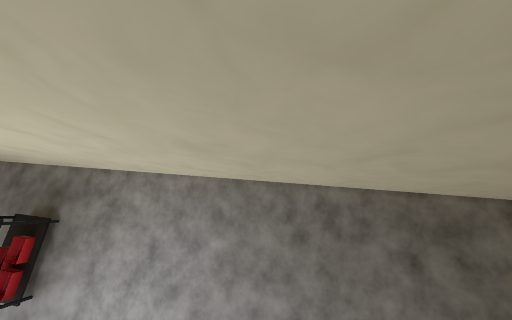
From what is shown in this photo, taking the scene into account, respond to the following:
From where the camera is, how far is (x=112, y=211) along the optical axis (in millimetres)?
2729

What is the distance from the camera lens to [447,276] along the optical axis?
6.365ft

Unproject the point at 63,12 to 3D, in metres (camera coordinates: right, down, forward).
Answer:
(-0.426, -0.327, 0.411)

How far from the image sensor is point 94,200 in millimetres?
2825

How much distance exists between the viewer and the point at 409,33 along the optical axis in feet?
1.246

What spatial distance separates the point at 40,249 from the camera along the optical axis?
107.95 inches

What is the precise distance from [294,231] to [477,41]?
2.206 metres

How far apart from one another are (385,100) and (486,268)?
2.693 metres

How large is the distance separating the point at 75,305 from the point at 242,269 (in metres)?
2.297

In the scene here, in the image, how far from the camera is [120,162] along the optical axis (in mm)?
2217

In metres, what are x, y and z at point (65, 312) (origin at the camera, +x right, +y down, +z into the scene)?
(-2.503, 2.004, 2.441)

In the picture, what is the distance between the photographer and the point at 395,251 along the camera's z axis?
2.068m

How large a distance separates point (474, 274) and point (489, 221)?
1.943ft

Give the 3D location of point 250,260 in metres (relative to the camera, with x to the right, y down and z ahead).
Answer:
(-0.067, 1.228, 2.269)

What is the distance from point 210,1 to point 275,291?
2.568 metres

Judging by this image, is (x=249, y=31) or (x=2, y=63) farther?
(x=2, y=63)

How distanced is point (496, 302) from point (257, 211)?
2529 mm

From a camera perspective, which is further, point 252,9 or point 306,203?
point 306,203

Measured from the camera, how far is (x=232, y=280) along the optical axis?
224.0 centimetres

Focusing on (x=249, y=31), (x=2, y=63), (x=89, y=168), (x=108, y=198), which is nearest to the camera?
(x=249, y=31)

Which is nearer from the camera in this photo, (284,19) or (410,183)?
(284,19)

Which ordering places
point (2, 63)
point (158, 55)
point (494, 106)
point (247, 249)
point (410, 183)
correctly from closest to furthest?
point (158, 55) → point (494, 106) → point (2, 63) → point (410, 183) → point (247, 249)

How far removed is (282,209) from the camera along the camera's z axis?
93.37 inches
